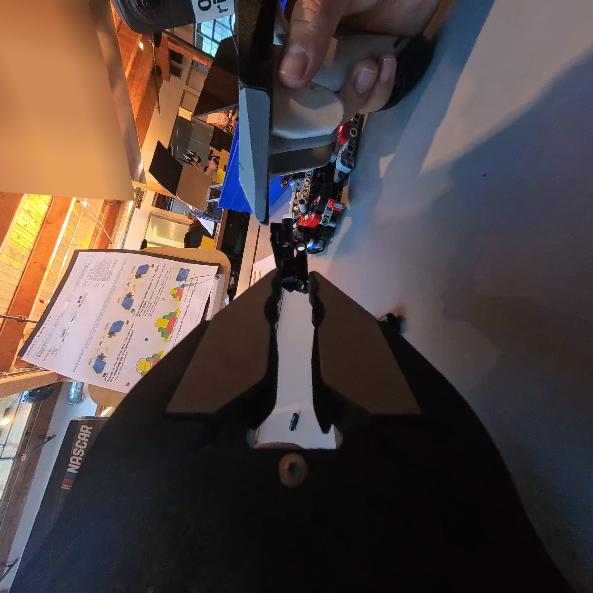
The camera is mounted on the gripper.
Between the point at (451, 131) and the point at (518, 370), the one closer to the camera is the point at (518, 370).
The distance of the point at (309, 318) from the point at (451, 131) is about 18.0 centimetres.
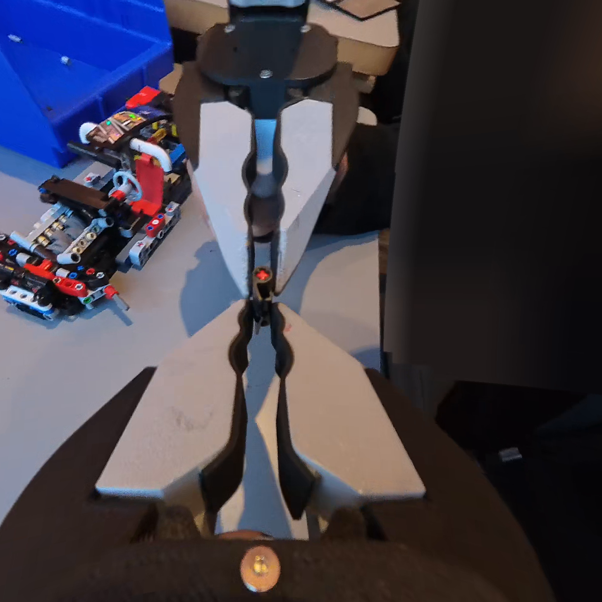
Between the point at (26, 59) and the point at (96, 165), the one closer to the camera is the point at (96, 165).
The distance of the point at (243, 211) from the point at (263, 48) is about 10.0 centimetres.
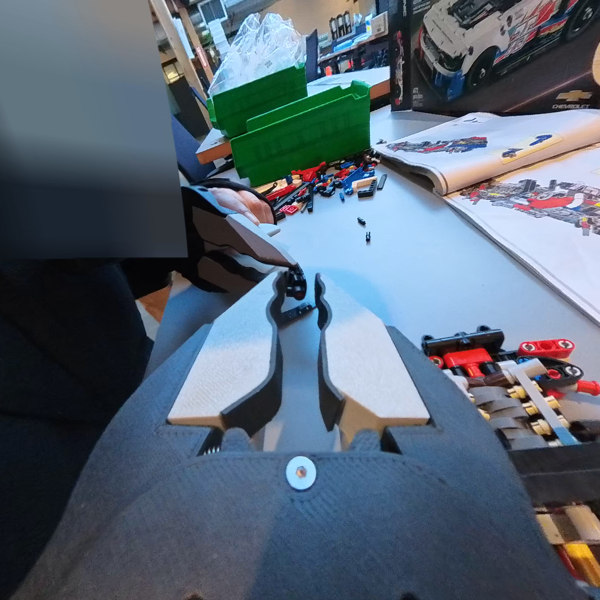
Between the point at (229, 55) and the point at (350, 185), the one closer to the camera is the point at (350, 185).
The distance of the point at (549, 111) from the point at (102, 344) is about 67.3 centimetres.
